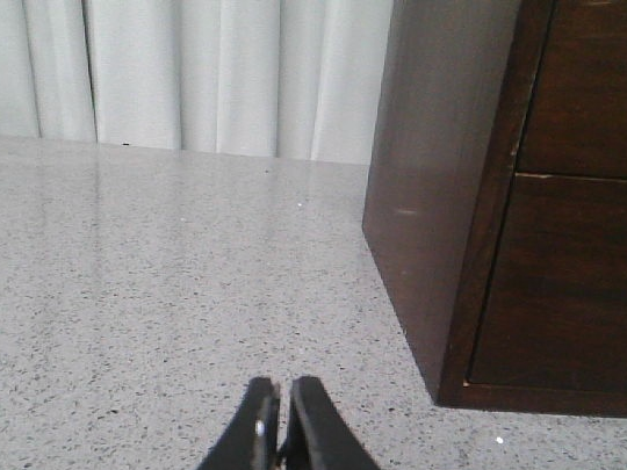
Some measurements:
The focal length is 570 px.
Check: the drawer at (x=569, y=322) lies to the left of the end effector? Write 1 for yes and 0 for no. 0
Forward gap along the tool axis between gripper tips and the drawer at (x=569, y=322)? Something like 12.8 centimeters.
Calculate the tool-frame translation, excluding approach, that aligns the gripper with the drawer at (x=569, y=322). It's 12.6 centimeters right and 4.5 centimeters down in the gripper's frame.
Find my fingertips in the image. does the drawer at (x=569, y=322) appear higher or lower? The drawer at (x=569, y=322) is higher in the image.
